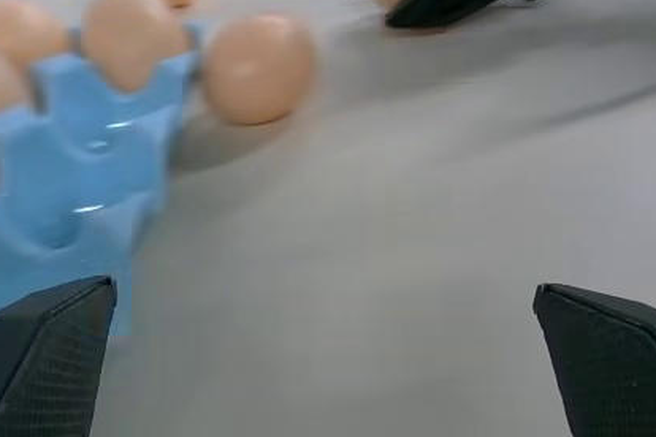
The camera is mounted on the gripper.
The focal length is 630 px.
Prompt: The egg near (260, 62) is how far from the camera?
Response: 23.6 cm

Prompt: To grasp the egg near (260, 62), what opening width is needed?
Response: 4.5 cm

